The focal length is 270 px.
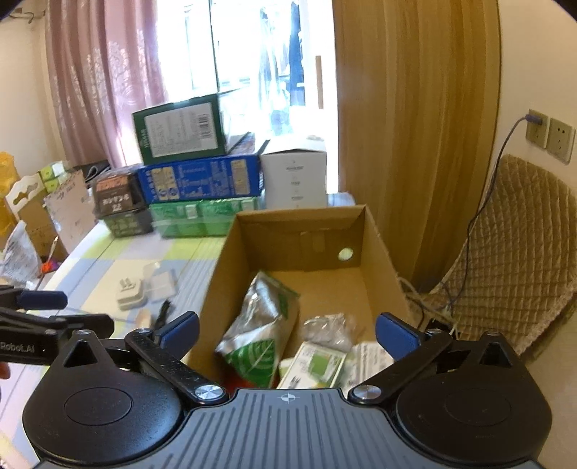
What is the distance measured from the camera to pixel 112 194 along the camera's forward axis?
53.6cm

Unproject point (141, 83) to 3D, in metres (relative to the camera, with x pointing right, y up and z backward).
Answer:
(-0.833, 0.943, -1.154)

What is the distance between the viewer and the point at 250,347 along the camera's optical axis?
0.956 ft

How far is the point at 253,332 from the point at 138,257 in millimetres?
397

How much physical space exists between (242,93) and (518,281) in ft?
2.54

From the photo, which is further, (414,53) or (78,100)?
(78,100)

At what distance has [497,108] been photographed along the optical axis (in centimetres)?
51.2

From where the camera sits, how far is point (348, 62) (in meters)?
0.50

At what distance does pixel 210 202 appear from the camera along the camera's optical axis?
1.747ft

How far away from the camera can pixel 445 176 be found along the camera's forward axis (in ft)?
2.17

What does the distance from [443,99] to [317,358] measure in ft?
2.21

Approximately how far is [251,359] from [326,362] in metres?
0.08

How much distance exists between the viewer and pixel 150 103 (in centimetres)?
123.7

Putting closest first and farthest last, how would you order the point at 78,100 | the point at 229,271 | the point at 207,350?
the point at 207,350
the point at 229,271
the point at 78,100

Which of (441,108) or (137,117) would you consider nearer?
(137,117)

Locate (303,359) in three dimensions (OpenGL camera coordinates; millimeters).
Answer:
(17, -122, -282)

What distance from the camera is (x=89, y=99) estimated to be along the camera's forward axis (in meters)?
1.16

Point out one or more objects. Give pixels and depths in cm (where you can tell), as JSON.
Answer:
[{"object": "white leaflet", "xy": [371, 355], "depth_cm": 26.7}, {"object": "quilted chair", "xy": [512, 253], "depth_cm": 48.5}, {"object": "crumpled clear bag", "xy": [330, 330]}]
